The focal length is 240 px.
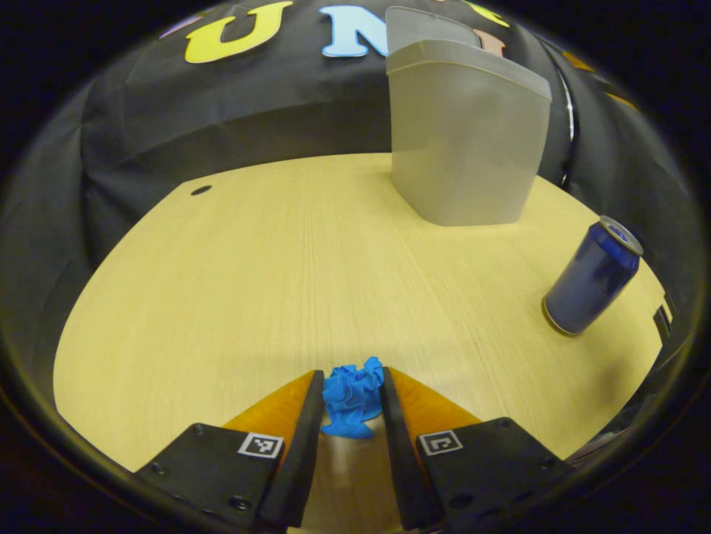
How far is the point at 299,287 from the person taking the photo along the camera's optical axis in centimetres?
22.4

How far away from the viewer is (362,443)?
0.112 m

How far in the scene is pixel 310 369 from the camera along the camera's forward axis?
15.9 centimetres

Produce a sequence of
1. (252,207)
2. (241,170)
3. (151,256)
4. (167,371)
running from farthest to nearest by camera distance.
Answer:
(241,170)
(252,207)
(151,256)
(167,371)

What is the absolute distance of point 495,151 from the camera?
0.222 metres

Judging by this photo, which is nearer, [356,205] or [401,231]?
[401,231]

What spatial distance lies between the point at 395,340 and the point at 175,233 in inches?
15.40

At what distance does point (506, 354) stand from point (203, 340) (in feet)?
0.878

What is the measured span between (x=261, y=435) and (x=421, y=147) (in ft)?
1.128

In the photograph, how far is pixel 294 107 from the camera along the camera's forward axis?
52.2 cm

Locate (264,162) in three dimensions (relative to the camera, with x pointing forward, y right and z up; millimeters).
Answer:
(639, -282, 374)

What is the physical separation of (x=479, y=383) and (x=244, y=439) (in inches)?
6.43

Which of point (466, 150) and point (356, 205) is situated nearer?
point (466, 150)

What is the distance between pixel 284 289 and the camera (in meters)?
0.223

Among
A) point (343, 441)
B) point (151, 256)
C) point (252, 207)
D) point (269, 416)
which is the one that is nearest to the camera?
point (269, 416)

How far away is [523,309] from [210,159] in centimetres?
86.5

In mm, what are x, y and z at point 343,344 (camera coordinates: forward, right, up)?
(176, -9, -69)

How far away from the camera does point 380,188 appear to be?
1.356ft

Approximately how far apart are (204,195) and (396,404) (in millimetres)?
576

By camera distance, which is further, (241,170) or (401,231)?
(241,170)

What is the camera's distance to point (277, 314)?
20.0 centimetres

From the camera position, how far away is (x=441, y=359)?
6.41 inches

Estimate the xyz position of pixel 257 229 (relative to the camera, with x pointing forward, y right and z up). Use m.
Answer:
(0.311, -0.138, 0.061)
